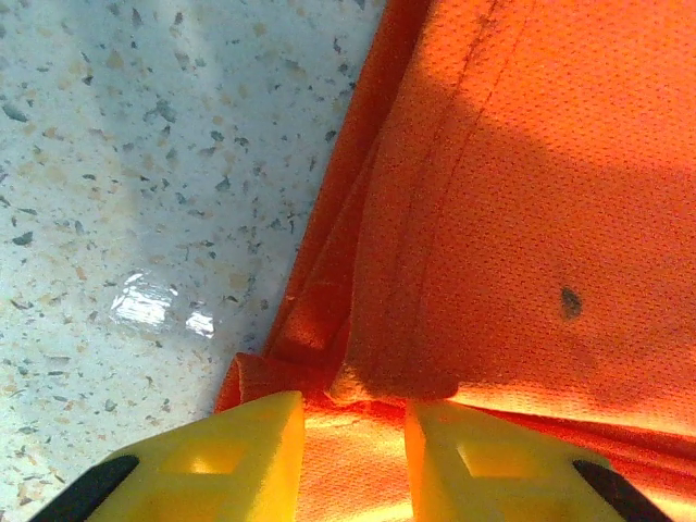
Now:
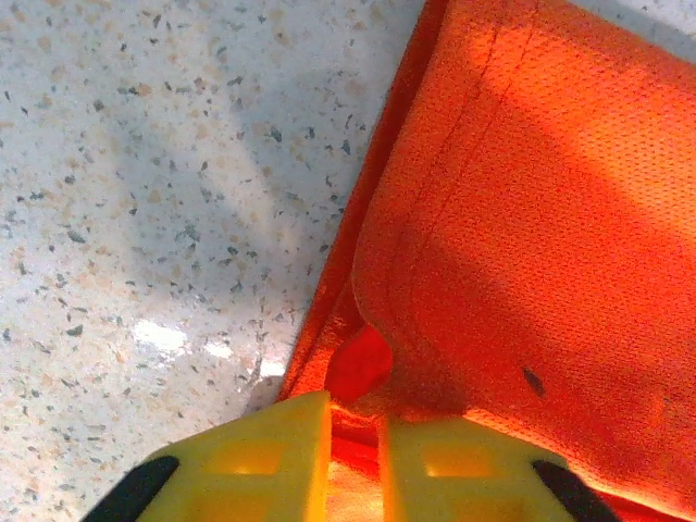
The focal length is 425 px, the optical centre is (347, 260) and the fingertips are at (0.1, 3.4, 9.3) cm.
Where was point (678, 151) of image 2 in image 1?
out of view
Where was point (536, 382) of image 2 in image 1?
[574, 301]
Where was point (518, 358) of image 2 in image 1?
[558, 280]
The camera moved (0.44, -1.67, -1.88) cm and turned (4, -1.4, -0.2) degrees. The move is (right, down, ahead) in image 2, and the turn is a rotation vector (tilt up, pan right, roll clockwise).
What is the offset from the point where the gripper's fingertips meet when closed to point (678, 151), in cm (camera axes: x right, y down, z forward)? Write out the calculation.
In image 1: out of view, so can't triangulate
Depth by eye ~ 10.1 cm
Right of the camera = (x - centre x) * depth / focal length = (678 - 347) * 10.1 / 425 = 7.9 cm
Down from the camera = (y - centre y) * depth / focal length = (151 - 260) * 10.1 / 425 = -2.6 cm
From the fingertips = (right, down, depth) - fingertips = (7.9, -2.6, 10.1) - (0.1, 3.4, 9.3) = (7.8, -6.0, 0.8) cm
If I closed now, would that point be between the fingertips? no
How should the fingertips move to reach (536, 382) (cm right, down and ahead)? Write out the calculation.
In image 1: (574, 301)
Lens distortion: small
Corrected for the turn = (574, 301) rotated by (-4, 1.4, 0.2) degrees = (590, 333)
Parallax in x = 590 - 536 = 54 px
Pixels from centre = 590 - 347 = 243 px
Depth = (focal length * move right - pixels from centre * move ahead) / parallax = (425 * 0.44 - 243 * (-1.88)) / 54 = (187 - (-456.84)) / 54 = 643.84 / 54 = 11.9 cm
Right of the camera = (x - centre x) * depth / focal length = (536 - 347) * 11.9 / 425 = 5.3 cm
Down from the camera = (y - centre y) * depth / focal length = (382 - 260) * 11.9 / 425 = 3.4 cm
From the fingertips = (right, down, depth) - fingertips = (5.3, 3.4, 11.9) - (0.1, 3.4, 9.3) = (5.2, 0.0, 2.6) cm
If I closed now, would that point be between the fingertips? no
